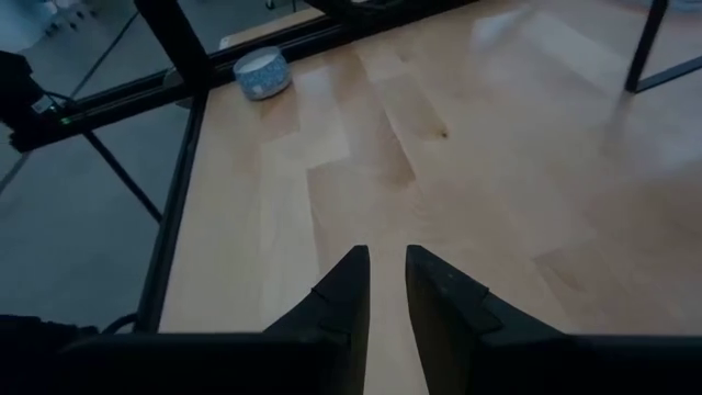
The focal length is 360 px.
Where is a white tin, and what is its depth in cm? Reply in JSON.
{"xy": [261, 71], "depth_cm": 40.7}
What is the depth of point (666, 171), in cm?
22.9
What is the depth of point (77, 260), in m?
1.528
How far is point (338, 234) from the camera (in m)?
0.262
